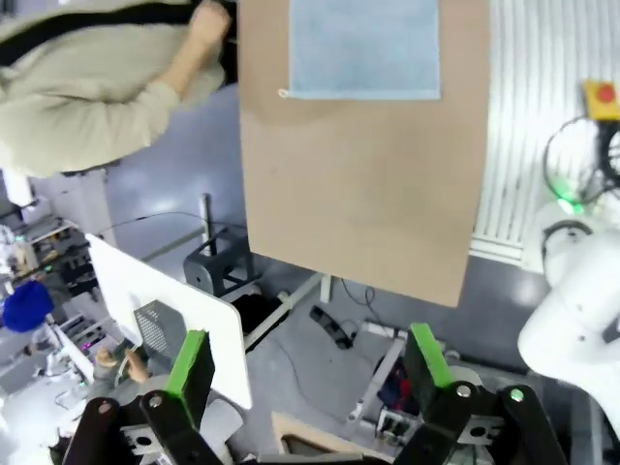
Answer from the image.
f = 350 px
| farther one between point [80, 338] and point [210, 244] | Point [80, 338]. |
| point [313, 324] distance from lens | 7.6 feet. |
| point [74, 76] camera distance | 1.8 feet. |
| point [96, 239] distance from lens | 5.5 feet. |
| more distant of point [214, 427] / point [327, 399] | Point [214, 427]. |
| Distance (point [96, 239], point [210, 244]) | 2.6 feet. |
